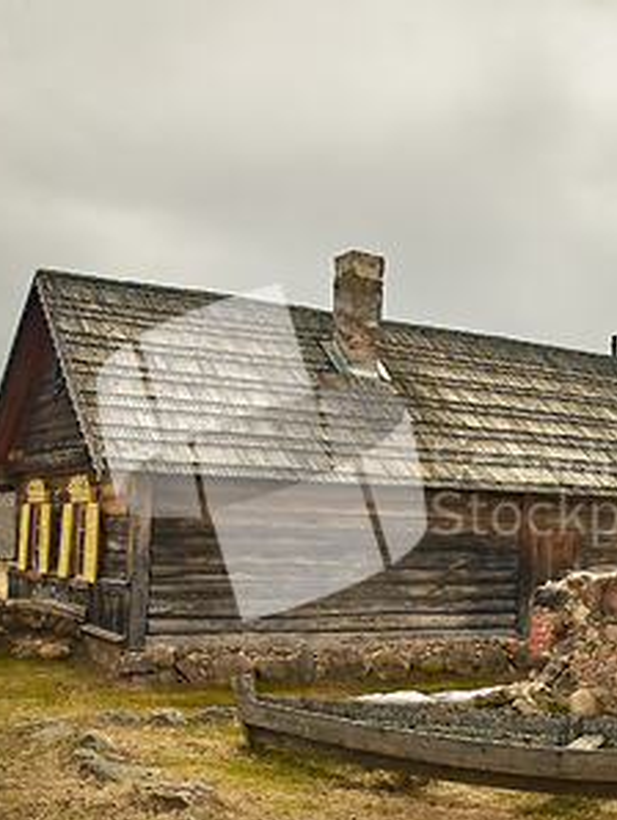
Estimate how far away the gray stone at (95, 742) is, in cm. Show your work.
Edge pixels: (76, 743), (121, 752)
True size: about 37.1 cm
Apparent size = sqrt((121 - 76)^2 + (752 - 743)^2) = 46 px
Focal length: about 860 px
Distance from the camera = focal length * true size / apparent size = 860 * 37.1 / 46 = 693.6 cm
